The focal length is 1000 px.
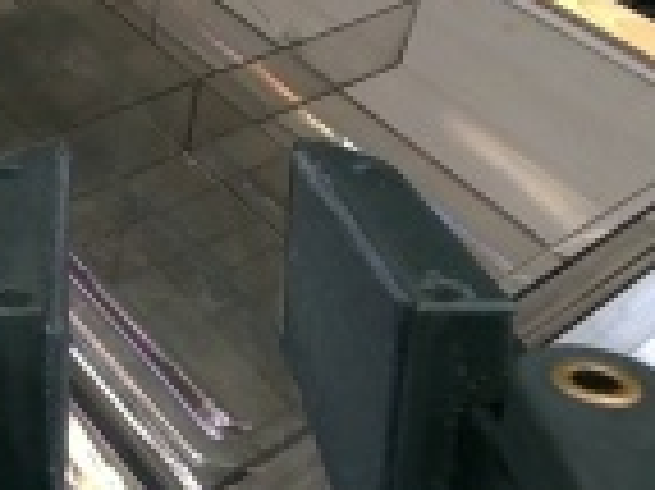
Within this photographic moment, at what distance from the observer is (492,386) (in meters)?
0.079

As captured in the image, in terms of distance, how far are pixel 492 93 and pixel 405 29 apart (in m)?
0.025

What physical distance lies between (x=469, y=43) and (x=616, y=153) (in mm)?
38

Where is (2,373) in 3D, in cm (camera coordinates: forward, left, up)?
(6.9, 2.3, -0.9)

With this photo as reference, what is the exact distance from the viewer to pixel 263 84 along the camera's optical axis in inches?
8.03

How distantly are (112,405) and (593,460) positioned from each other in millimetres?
65

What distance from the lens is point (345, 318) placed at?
8.7 centimetres

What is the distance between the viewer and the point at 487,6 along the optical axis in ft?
0.714

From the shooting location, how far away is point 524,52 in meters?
0.215

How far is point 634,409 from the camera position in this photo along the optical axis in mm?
72

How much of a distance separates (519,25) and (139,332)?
130mm

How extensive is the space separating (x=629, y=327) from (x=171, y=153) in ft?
0.281

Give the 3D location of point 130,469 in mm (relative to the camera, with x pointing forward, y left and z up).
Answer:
(114, 22, -25)

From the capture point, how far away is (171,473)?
0.111m

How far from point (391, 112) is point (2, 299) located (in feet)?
0.572

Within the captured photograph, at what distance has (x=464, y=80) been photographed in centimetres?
22.5

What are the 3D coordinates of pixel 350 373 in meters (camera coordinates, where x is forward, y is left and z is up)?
(0.087, -0.001, -0.010)

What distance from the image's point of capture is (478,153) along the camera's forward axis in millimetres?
227
